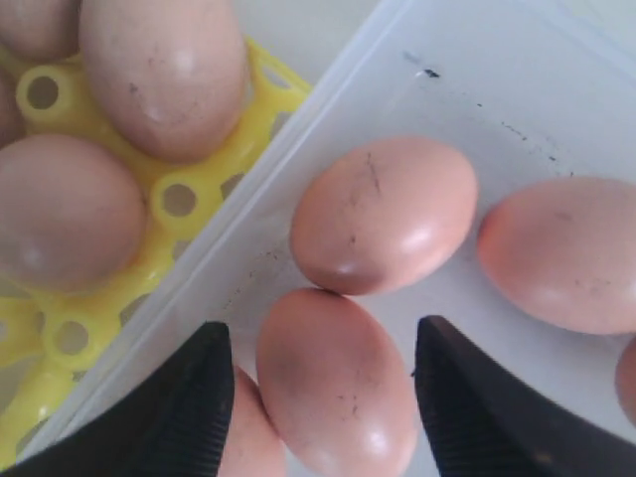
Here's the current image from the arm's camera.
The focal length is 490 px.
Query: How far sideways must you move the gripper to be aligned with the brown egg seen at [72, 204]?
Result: left 0.061m
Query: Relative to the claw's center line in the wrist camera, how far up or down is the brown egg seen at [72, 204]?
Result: up 0.035m
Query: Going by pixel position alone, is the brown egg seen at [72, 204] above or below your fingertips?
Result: above
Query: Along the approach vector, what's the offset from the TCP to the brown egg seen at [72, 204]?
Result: about 0.014m
